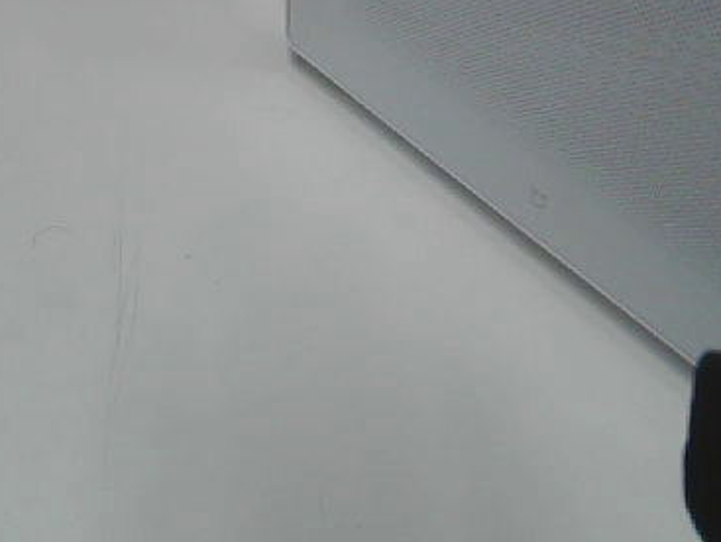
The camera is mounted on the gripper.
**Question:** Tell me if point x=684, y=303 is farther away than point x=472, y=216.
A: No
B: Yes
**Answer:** A

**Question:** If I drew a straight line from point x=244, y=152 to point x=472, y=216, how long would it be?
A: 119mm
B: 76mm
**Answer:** A

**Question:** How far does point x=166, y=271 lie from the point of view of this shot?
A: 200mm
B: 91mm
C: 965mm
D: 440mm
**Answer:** D

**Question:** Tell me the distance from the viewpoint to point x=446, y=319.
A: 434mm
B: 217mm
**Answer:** A

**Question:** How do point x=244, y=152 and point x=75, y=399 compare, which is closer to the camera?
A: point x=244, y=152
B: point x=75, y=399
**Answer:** B

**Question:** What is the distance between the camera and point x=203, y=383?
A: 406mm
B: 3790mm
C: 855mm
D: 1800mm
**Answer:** A

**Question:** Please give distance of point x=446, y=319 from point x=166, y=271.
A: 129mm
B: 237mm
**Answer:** A

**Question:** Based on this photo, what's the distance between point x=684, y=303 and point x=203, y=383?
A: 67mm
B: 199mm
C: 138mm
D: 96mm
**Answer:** B

